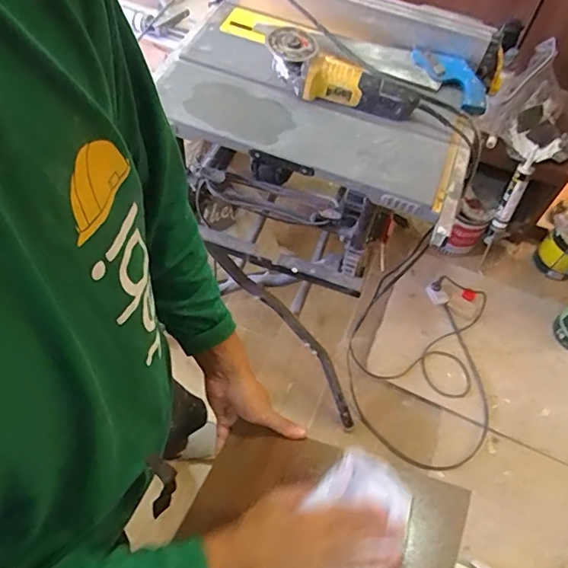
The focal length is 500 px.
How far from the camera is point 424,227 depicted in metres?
1.74

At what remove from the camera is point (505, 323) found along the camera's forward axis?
168.0 centimetres

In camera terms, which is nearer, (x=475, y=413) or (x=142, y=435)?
(x=142, y=435)

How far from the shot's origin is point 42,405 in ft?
1.02

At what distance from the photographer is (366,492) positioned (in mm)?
571

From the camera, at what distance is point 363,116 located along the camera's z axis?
0.92 meters

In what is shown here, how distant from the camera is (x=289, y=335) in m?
1.64

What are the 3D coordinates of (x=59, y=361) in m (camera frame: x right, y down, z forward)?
(-0.140, 0.048, 0.315)

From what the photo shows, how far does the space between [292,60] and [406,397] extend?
3.519ft

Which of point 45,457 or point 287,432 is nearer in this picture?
point 45,457

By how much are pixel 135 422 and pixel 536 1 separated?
5.078ft

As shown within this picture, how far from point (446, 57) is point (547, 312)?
1103mm

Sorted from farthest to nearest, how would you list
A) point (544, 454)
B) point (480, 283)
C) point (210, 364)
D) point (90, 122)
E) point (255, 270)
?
point (480, 283), point (544, 454), point (255, 270), point (210, 364), point (90, 122)

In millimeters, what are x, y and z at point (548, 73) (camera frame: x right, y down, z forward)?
(801, -637, 1528)

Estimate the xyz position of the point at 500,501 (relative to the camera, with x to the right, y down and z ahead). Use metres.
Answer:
(0.606, 0.608, 1.413)

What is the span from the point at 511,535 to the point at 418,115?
1.14m

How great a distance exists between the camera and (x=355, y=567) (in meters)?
0.52

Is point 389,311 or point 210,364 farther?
point 389,311

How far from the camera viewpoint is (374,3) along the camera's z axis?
0.94 meters

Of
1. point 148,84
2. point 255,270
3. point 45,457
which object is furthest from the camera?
point 255,270

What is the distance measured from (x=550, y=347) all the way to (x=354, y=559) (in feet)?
4.54

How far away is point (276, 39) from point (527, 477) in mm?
1327

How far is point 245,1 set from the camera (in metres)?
1.01
